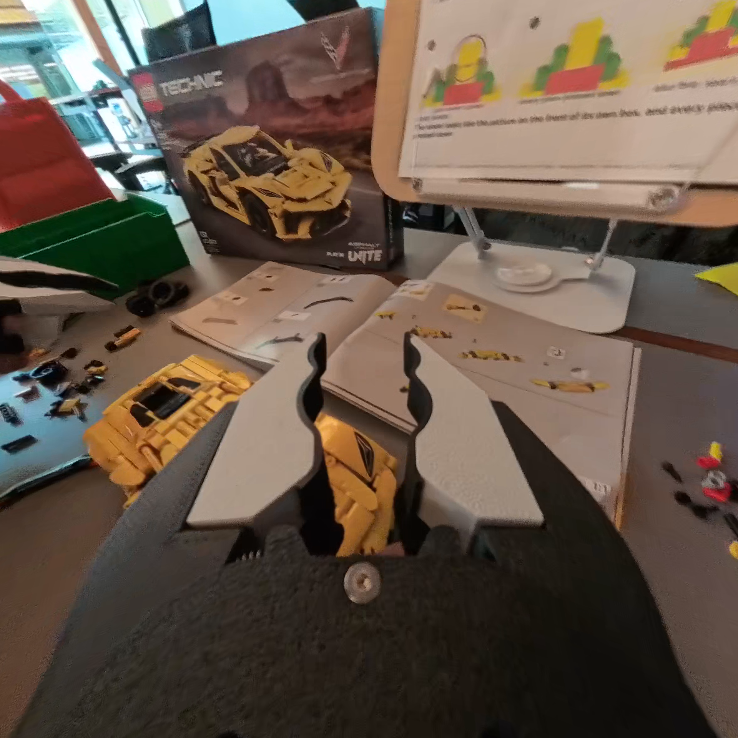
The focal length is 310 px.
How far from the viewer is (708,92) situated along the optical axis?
19.5cm

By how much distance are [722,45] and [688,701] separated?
0.329 metres

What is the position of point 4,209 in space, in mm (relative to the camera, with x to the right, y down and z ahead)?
(-887, -388, 753)

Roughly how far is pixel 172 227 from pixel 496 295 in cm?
54.2

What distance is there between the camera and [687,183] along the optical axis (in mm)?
210

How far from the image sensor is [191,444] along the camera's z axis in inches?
3.12

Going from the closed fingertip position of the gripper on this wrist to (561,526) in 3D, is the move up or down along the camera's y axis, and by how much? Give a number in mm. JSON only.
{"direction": "down", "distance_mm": 46}

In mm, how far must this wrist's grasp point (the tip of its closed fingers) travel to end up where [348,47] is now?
351

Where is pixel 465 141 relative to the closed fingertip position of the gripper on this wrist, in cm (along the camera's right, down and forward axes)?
(8.8, -19.2, 12.9)

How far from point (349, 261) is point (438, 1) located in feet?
0.899

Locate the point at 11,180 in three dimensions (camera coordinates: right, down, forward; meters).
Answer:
(-0.861, -0.455, 0.746)

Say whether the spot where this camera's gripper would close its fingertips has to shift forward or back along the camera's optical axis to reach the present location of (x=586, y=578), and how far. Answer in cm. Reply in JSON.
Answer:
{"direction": "back", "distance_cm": 9.9}

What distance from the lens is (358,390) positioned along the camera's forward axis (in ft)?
0.937

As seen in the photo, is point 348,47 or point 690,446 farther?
point 348,47

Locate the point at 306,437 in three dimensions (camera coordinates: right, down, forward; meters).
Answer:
(-0.016, 0.018, 0.081)

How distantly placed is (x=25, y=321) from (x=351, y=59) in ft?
1.333

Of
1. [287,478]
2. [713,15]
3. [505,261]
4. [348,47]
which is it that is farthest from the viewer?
[505,261]

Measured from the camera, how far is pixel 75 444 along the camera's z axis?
30.6cm

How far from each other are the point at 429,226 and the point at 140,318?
159.8cm

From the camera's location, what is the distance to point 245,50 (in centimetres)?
35.5

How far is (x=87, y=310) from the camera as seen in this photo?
0.298 metres

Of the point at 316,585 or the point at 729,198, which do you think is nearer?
the point at 316,585

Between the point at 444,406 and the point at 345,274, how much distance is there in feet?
1.376

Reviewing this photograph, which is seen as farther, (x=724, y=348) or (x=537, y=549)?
(x=724, y=348)

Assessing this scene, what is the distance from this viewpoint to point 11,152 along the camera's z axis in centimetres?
73.5

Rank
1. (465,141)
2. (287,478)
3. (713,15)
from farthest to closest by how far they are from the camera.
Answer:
(465,141)
(713,15)
(287,478)

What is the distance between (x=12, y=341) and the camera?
0.934 ft
